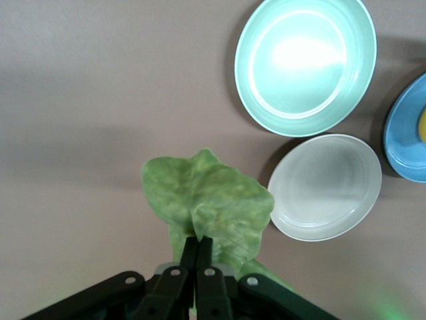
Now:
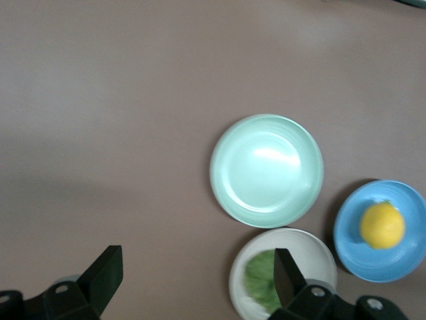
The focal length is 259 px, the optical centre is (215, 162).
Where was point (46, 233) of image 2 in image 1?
[57, 172]
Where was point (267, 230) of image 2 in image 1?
[306, 139]
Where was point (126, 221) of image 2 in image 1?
[142, 147]
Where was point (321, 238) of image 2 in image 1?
[368, 141]
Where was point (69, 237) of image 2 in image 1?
[83, 173]
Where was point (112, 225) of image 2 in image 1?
[126, 154]
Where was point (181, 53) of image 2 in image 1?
out of view
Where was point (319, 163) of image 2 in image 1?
[373, 46]
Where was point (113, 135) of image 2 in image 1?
[102, 42]
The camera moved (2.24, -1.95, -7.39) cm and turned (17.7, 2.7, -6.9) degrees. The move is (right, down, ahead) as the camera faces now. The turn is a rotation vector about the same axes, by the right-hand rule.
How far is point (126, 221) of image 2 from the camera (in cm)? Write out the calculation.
Same point in image 1: (142, 147)
Lens distortion: small
Corrected for the turn = (142, 147) rotated by (-17.7, -2.7, 6.9) degrees = (124, 219)
Parallax in x = 124 − 126 = -2 px, too small to triangulate
Depth by eye ≈ 44.8 cm
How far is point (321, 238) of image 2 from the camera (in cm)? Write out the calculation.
Same point in image 1: (368, 141)
Lens distortion: small
Corrected for the turn = (368, 141) rotated by (-17.7, -2.7, 6.9) degrees = (353, 240)
Parallax in x = 353 − 321 = 32 px
Pixels from centre = 353 − 215 = 138 px
Depth = (focal length × move right − pixels from centre × move ahead) ÷ parallax = (259 × 2.24 − 138 × (-7.39)) ÷ 32 = (580.16 − (-1019.82)) ÷ 32 = 1599.98 ÷ 32 = 50.0 cm
